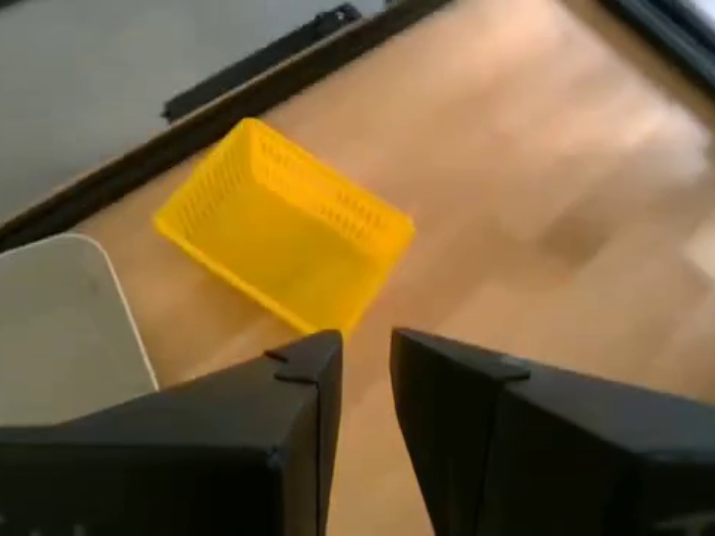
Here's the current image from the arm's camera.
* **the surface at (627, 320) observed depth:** 0.446 meters
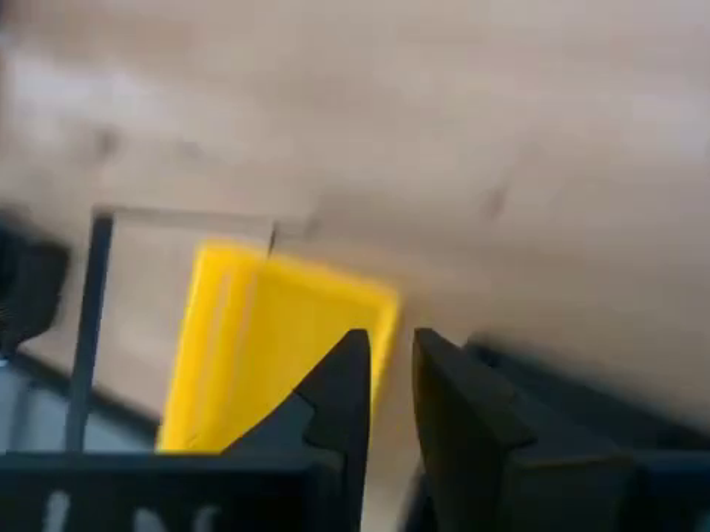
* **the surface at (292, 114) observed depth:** 0.352 meters
